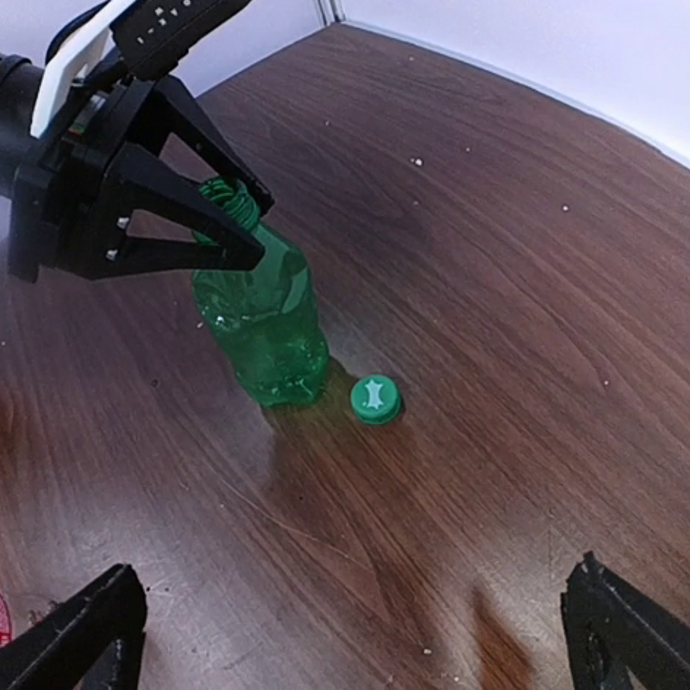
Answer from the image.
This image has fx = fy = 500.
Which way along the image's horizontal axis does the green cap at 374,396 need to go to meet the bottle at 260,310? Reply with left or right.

left

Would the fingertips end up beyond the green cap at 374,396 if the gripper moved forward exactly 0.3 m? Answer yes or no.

yes

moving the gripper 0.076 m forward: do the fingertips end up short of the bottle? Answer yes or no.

yes

